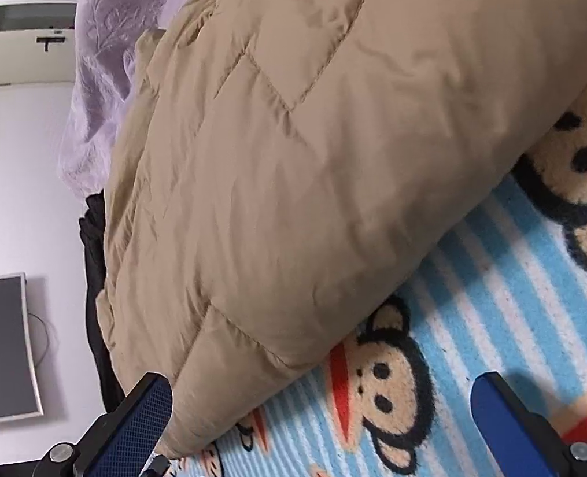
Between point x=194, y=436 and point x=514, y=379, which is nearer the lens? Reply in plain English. Going with point x=514, y=379.
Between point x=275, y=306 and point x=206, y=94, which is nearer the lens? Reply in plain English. Going with point x=275, y=306.
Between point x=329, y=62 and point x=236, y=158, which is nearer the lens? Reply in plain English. Going with point x=329, y=62.
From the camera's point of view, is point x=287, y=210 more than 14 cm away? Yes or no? no
